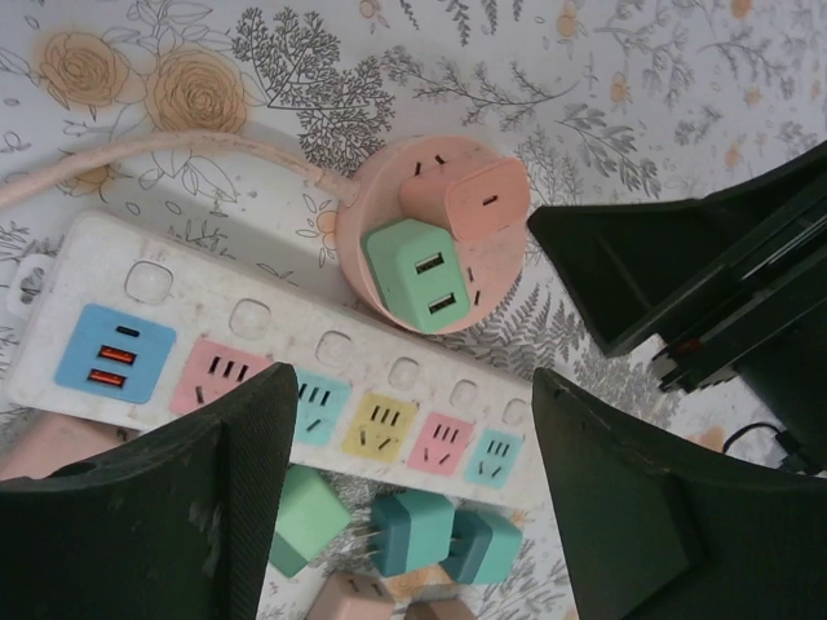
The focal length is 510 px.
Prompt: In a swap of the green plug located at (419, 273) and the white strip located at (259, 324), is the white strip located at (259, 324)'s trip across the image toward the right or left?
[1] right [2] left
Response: [1] right

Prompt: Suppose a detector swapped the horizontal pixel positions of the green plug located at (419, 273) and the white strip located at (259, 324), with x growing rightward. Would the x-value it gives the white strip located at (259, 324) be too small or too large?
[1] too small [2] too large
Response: [2] too large

